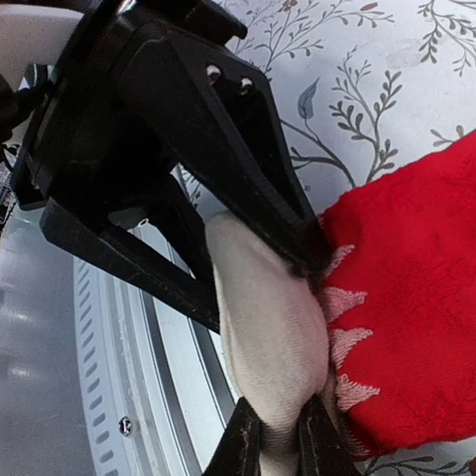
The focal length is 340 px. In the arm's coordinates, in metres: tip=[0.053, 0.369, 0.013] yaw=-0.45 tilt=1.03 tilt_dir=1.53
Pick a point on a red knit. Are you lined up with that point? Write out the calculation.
Red knit: at (469, 257)
Going straight down, the gripper lands at: (280, 408)
Gap right in the image ~ 0.060 m
Gap up in the image ~ 0.034 m
Image right, in the arm's axes = (cos(yaw), sin(yaw)) = (cos(-0.45), sin(-0.45)) = (0.900, -0.435)
Image up, in the arm's axes = (-sin(yaw), cos(yaw)) = (0.435, 0.900)
Move = gap right * image right + gap up * image up = 0.060 * (0.900, -0.435) + 0.034 * (0.435, 0.900) = (0.069, 0.005) m
New position = tip + move = (0.053, 0.369) + (0.069, 0.005) = (0.122, 0.374) m
Distance to move = sqrt(0.069**2 + 0.005**2) = 0.069 m
Lined up (within 0.02 m)? 0.069 >= 0.02, so no
